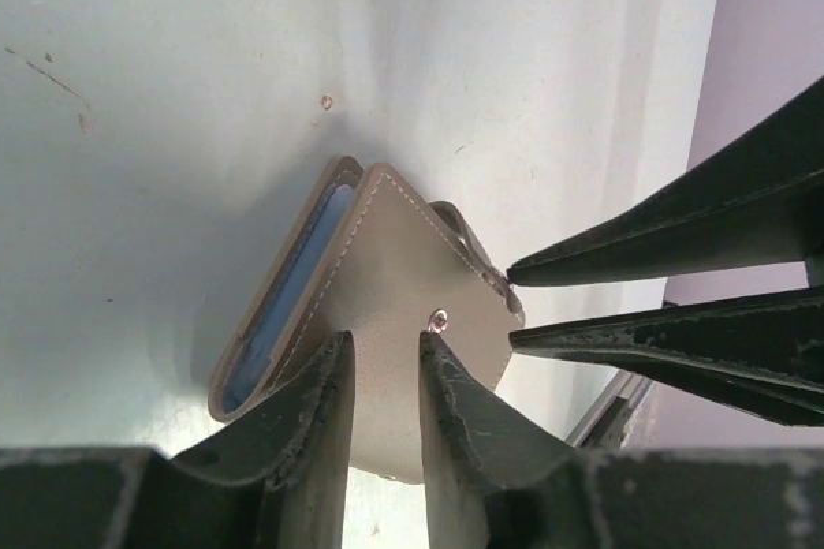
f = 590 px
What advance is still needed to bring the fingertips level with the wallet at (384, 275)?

0.018 m.

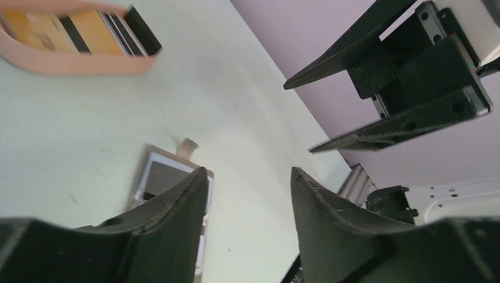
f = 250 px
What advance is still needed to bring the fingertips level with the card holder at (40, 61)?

0.166 m.

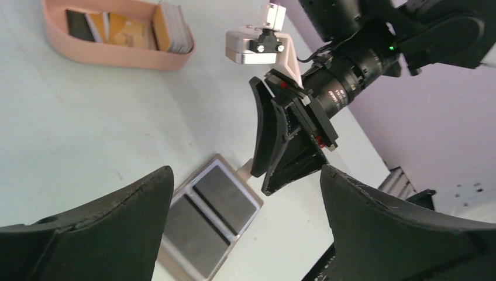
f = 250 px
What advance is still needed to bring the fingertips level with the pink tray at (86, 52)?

0.197 m.

